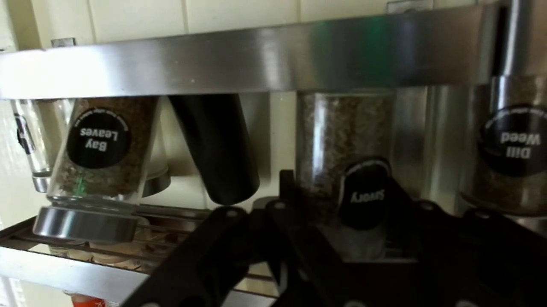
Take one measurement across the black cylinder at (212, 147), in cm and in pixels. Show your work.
Real size ≈ 3.8 cm
Edge pixels: (190, 153), (249, 137)
Apparent size = √((249 − 190)² + (153 − 137)²) = 61 px
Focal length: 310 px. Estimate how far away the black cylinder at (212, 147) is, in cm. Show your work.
Depth = focal length × real size ÷ apparent size = 310 × 3.8 ÷ 61 = 19.3 cm
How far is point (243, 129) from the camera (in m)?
0.196
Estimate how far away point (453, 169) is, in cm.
18.8
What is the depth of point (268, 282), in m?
0.168
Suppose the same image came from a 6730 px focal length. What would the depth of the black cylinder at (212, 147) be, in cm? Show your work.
Depth = focal length × real size ÷ apparent size = 6730 × 3.8 ÷ 61 = 419.2 cm
